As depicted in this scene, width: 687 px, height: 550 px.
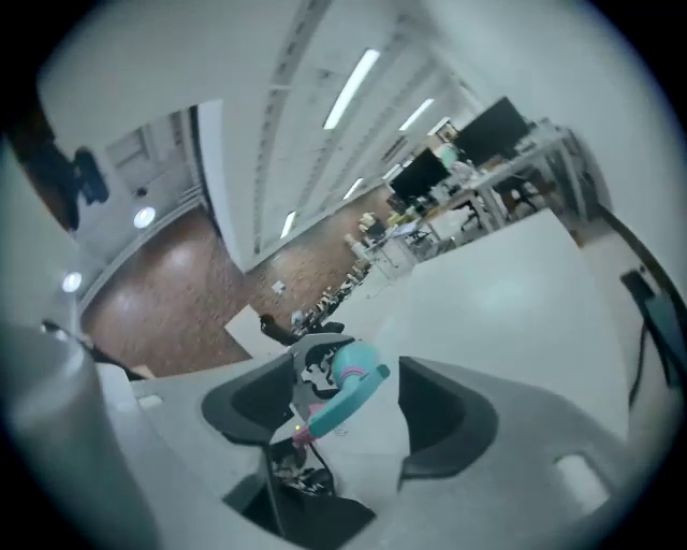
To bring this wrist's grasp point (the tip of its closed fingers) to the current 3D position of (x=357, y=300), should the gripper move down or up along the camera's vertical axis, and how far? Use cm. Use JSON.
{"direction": "down", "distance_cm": 46.7}

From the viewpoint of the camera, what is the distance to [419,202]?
4.837ft

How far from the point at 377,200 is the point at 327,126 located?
3.971 metres

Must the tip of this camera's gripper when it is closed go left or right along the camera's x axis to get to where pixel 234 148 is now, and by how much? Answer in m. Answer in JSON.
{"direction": "left", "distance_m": 1.032}

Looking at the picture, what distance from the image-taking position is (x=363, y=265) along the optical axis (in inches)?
206.77

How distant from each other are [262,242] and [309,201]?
5.705 feet

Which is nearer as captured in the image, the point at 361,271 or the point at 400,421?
the point at 400,421

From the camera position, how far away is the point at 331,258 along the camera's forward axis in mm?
5512

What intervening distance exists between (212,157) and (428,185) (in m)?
2.273

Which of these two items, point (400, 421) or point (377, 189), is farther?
point (377, 189)

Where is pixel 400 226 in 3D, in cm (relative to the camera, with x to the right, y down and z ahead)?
(66.9, -60.6, 185.4)

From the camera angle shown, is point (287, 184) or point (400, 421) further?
point (287, 184)

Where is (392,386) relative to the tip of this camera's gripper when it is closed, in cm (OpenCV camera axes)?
(11.9, 21.1, 23.0)

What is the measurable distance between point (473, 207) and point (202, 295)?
607.8cm

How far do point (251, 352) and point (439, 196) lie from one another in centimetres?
478.1

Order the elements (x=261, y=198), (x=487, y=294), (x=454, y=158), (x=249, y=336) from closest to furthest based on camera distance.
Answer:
1. (x=487, y=294)
2. (x=454, y=158)
3. (x=261, y=198)
4. (x=249, y=336)

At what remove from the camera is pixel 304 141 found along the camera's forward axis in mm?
2218

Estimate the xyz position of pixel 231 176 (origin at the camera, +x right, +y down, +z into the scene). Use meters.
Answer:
(-1.226, -1.070, 1.365)

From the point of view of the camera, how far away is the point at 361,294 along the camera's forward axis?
141.86 inches

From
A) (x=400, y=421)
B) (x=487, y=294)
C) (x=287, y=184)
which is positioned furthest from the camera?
(x=287, y=184)

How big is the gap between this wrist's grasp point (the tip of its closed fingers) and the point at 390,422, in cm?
30.5

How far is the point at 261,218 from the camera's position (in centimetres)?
300.8

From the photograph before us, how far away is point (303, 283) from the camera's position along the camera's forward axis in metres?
4.849

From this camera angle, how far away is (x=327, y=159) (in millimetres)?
2971

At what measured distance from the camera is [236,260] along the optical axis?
3.620 m

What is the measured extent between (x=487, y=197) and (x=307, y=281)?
464.5 centimetres

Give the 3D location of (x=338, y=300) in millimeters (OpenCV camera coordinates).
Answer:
(-189, 665, 4428)
